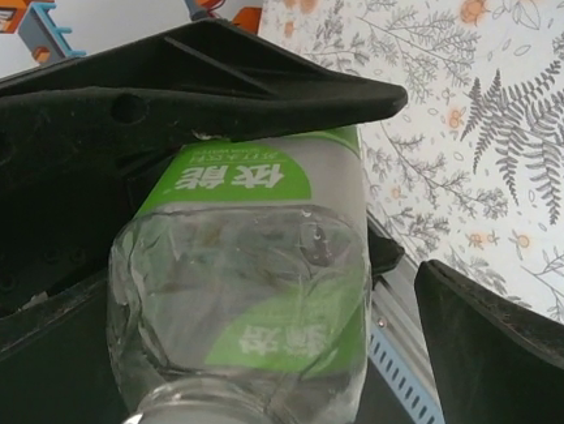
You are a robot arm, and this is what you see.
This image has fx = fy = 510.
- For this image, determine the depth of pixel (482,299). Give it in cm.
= 10.6
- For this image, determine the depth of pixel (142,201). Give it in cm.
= 17.7
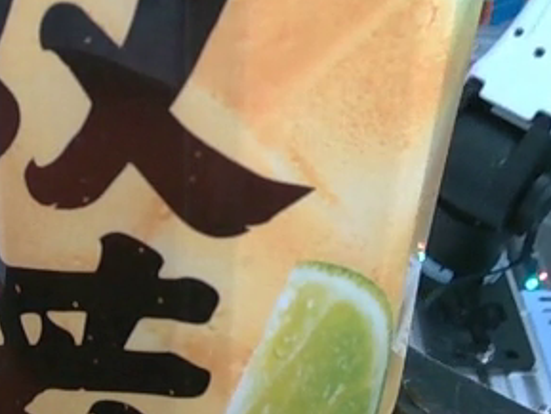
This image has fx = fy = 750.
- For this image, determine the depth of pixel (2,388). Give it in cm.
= 7.5
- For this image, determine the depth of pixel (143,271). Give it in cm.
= 6.4
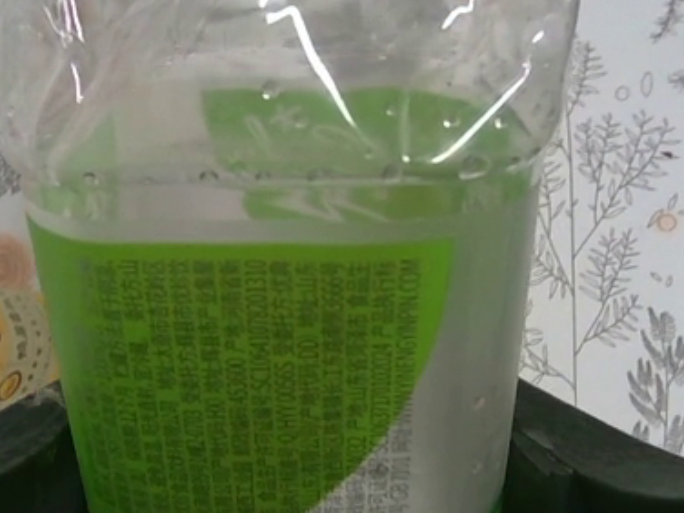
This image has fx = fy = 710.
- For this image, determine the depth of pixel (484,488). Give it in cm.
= 7.9
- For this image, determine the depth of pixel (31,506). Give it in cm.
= 7.4
